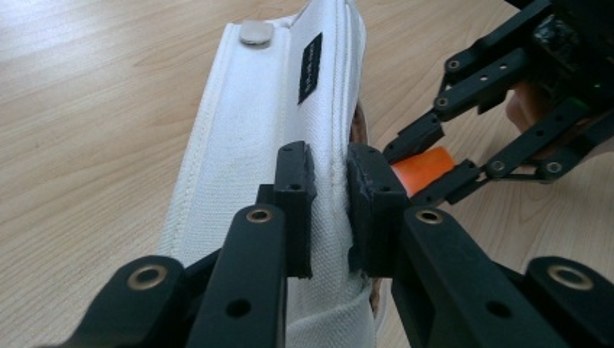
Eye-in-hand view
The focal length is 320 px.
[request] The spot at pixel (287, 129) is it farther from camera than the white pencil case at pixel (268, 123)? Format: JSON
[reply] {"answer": false}
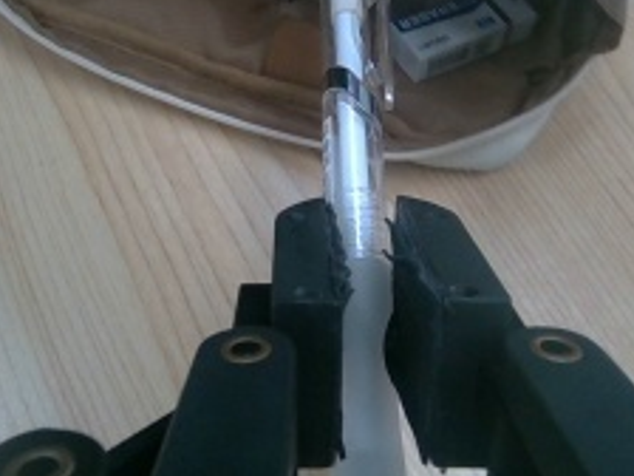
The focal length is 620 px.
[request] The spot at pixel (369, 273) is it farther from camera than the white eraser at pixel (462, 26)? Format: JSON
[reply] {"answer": false}
